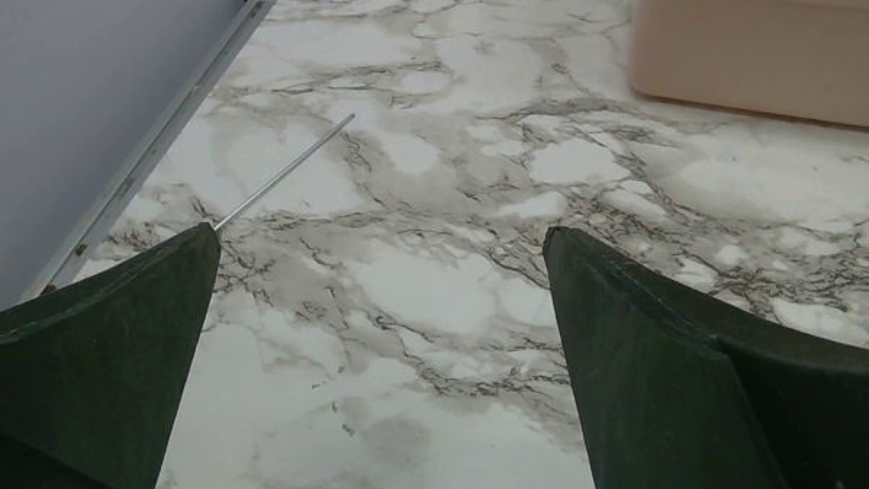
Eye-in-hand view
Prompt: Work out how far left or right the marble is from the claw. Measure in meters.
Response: Left by 0.007 m

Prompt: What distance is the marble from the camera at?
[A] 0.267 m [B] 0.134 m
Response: [A] 0.267 m

